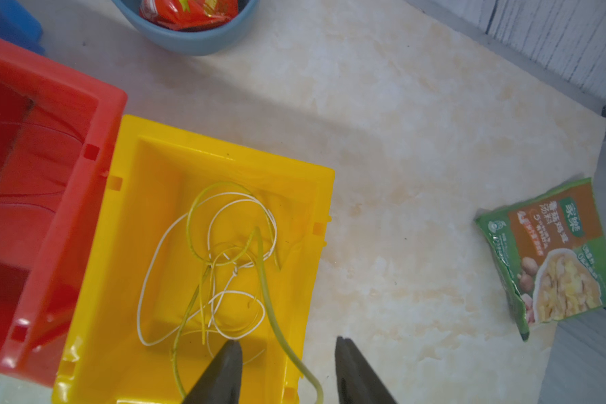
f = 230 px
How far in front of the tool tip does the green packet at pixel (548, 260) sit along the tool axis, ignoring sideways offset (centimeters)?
13.2

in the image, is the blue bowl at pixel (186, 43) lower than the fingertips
no

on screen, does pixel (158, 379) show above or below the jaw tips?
below

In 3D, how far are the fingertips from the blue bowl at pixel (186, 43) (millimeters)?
193

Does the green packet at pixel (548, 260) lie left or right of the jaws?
right

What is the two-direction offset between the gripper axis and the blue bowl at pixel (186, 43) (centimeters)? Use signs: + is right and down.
[-7.6, -11.7]

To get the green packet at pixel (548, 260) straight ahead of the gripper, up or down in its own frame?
down

